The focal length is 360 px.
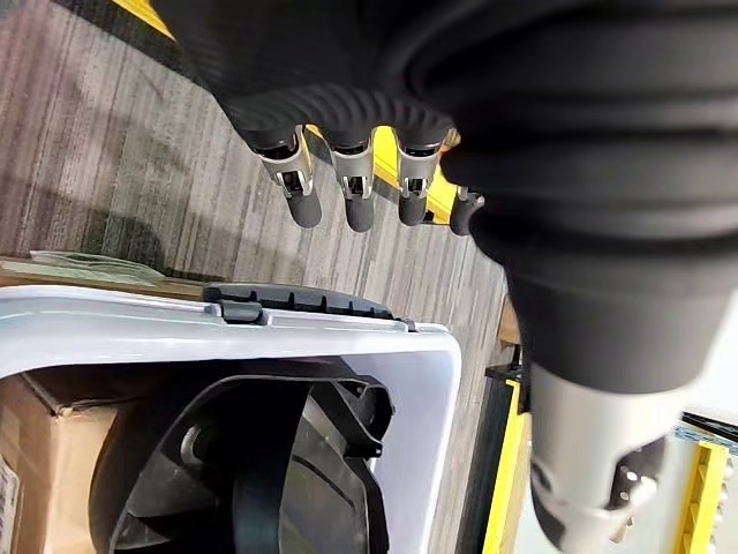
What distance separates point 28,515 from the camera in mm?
198

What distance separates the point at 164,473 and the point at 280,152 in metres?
0.21

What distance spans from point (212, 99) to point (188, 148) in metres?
0.09

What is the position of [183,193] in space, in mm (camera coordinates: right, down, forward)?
(-294, -162, 554)

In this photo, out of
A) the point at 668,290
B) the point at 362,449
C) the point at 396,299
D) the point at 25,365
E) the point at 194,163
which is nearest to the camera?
the point at 668,290

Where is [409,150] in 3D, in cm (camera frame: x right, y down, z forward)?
(1.4, -6.0, 14.6)

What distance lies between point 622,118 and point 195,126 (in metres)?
0.65

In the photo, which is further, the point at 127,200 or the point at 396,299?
the point at 396,299

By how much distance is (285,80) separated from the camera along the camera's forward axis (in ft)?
0.23

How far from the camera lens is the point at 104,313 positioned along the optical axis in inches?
5.65

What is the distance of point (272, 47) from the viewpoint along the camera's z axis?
0.207 feet

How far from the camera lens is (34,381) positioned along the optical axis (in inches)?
8.47

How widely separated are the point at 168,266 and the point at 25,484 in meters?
0.40

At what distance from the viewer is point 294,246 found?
2.444 feet

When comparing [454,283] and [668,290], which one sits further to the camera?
[454,283]

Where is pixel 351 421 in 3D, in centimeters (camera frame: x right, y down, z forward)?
(-2.3, 11.8, 34.3)

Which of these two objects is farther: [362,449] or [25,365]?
[362,449]

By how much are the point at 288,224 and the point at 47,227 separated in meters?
0.37

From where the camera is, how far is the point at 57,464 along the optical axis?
191 mm

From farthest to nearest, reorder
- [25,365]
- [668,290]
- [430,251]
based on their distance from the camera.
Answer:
1. [430,251]
2. [25,365]
3. [668,290]

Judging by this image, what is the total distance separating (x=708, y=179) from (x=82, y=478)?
10.93 inches

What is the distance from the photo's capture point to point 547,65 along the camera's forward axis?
4.3 centimetres

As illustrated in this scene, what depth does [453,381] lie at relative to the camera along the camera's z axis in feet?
1.29
